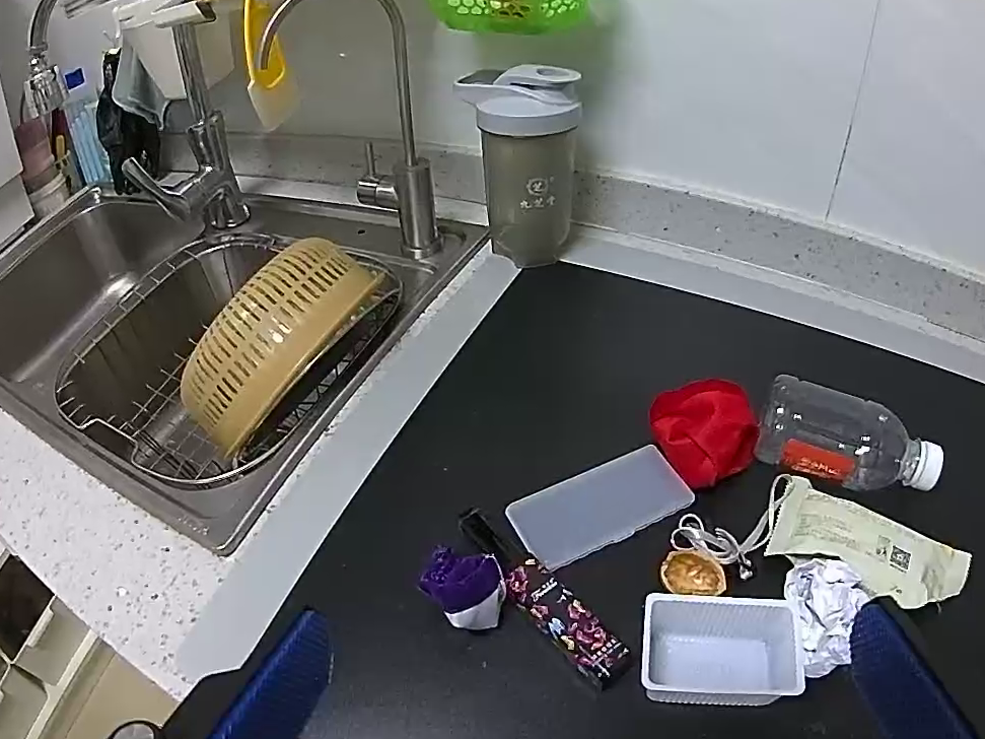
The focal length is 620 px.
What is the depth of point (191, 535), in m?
0.34
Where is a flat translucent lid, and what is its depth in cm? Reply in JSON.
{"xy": [600, 505], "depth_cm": 37.4}
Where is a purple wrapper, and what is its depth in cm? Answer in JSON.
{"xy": [466, 586], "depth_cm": 30.1}
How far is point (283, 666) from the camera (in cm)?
8.8
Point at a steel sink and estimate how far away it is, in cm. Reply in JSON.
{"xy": [80, 305], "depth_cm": 72.5}
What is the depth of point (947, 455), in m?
0.42
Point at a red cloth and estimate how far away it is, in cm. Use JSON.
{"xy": [704, 428], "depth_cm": 37.3}
